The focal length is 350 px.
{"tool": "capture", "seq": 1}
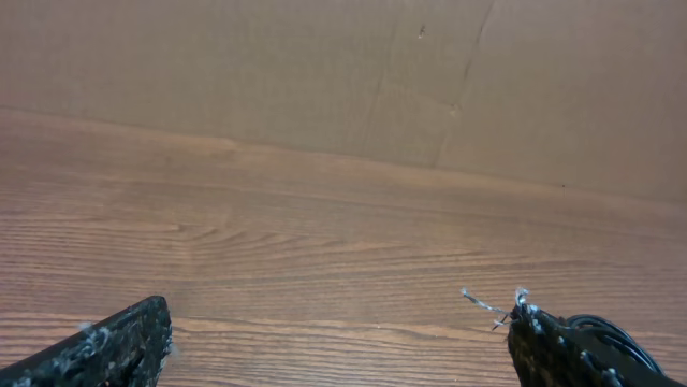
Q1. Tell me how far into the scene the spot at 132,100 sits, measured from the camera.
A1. 0.542 m.

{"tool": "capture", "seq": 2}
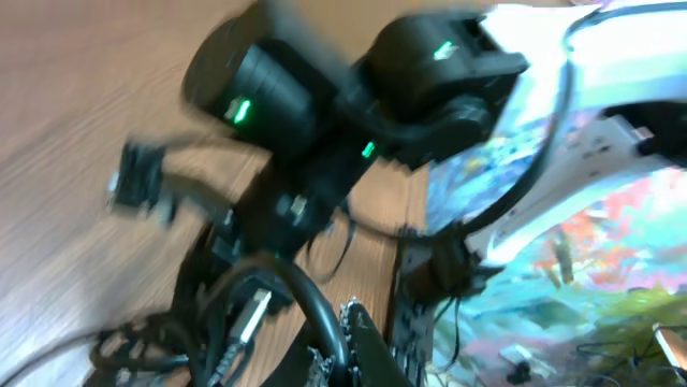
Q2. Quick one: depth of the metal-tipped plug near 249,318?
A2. 0.222 m.

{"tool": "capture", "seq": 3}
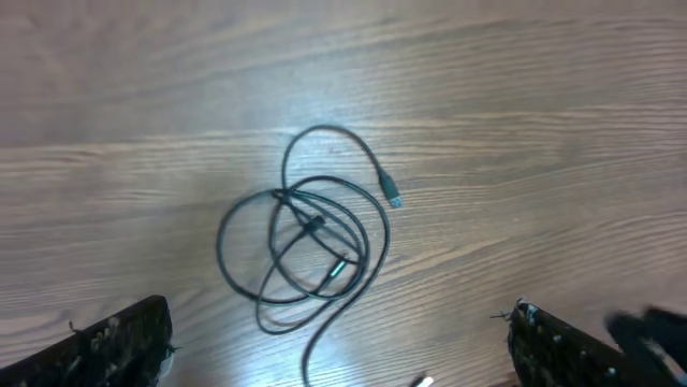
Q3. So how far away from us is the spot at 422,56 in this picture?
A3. 0.419 m.

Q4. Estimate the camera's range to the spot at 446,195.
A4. 0.434 m.

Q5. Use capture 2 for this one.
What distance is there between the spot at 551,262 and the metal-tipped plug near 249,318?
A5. 1.244 m.

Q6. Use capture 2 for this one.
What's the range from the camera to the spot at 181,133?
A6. 0.499 m.

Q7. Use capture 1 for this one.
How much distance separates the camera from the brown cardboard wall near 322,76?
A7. 0.565 m.

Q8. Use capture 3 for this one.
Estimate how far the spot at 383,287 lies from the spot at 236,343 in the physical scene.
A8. 0.177 m.

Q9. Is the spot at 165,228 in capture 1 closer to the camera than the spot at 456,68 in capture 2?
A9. No.

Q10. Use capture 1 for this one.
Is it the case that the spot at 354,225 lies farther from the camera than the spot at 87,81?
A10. No.

